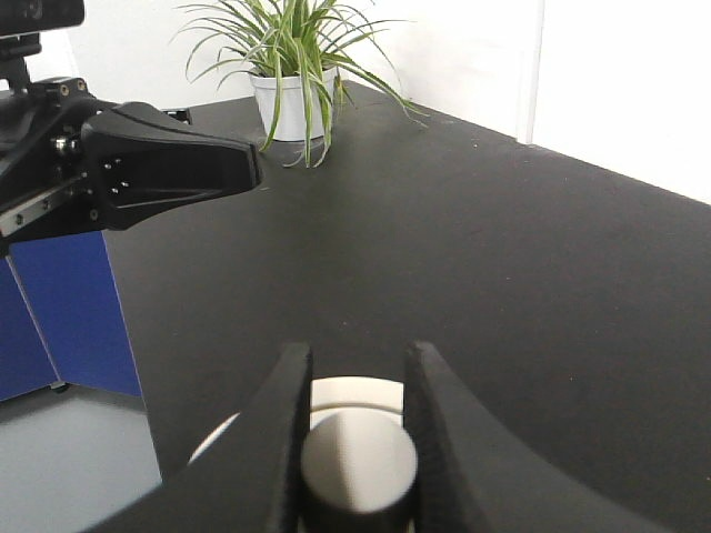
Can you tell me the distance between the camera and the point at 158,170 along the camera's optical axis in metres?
0.259

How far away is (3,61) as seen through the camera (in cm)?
24.8

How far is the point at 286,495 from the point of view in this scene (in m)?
0.072

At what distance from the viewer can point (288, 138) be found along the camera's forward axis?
1.093m

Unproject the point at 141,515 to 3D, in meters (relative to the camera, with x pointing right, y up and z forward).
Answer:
(-0.024, -0.030, 0.063)

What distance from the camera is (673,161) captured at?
0.761 metres

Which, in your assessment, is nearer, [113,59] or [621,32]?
[621,32]

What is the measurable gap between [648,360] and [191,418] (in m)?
0.394

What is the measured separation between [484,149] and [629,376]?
58.1 cm

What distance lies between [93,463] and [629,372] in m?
1.337

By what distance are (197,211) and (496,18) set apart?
61.4cm

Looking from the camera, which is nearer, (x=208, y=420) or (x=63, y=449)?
(x=208, y=420)

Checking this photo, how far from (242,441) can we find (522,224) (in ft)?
2.250

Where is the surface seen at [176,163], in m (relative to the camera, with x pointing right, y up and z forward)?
(-0.084, 0.040, 0.257)

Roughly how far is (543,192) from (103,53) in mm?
1062

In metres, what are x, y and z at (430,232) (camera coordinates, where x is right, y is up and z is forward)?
(0.097, 0.023, 0.718)

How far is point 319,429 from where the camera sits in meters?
0.097

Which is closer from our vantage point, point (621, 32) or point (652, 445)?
point (652, 445)

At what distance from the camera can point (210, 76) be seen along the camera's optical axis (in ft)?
4.648

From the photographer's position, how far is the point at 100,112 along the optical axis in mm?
261

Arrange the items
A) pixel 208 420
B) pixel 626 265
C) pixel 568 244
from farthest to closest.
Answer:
1. pixel 568 244
2. pixel 626 265
3. pixel 208 420

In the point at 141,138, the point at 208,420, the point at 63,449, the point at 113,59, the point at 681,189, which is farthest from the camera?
the point at 63,449

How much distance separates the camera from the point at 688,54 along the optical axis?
0.700m
